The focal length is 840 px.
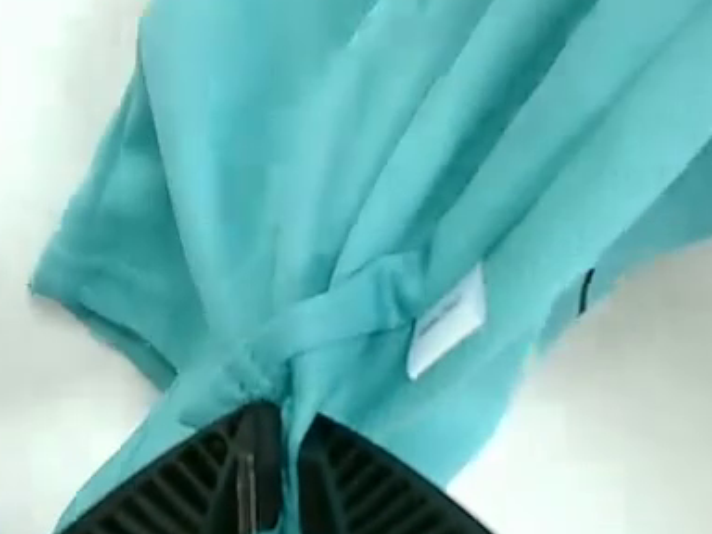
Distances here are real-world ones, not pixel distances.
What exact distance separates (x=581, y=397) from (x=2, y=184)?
0.18 m

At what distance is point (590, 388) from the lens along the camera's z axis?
0.24 metres

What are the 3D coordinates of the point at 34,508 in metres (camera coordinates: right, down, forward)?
(-0.106, 0.080, 0.270)

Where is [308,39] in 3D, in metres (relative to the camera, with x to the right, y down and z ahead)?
(-0.012, -0.058, 0.219)

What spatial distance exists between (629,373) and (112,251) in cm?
15.4

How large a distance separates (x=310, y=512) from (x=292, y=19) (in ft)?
0.46

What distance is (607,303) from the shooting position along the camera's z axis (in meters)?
0.24

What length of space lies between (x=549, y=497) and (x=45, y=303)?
165 mm

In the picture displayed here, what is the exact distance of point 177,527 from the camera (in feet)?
0.33

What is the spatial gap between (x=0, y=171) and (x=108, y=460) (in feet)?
0.30

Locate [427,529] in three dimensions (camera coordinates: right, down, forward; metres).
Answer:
(0.009, 0.032, 0.101)

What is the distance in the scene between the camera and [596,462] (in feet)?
0.81

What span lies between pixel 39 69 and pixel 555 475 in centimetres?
19.3

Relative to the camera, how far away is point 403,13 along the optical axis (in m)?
0.22

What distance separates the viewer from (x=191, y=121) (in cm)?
21.3

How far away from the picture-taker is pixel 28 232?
25.2 centimetres

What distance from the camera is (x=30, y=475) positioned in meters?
0.27

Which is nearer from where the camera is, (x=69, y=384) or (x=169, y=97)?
(x=169, y=97)

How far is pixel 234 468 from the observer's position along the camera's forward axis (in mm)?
115
